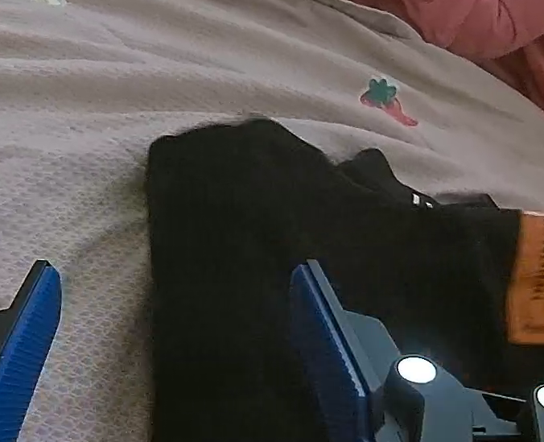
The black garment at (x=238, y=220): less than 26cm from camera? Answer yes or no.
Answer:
yes
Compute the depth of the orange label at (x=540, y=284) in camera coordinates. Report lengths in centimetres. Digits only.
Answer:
22.4
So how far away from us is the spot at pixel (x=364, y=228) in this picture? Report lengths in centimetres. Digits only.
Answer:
22.6
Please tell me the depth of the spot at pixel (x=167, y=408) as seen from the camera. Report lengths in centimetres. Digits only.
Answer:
16.5
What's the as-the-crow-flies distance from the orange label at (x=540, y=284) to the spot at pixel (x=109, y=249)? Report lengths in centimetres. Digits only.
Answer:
21.2
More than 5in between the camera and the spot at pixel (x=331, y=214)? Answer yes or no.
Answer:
yes
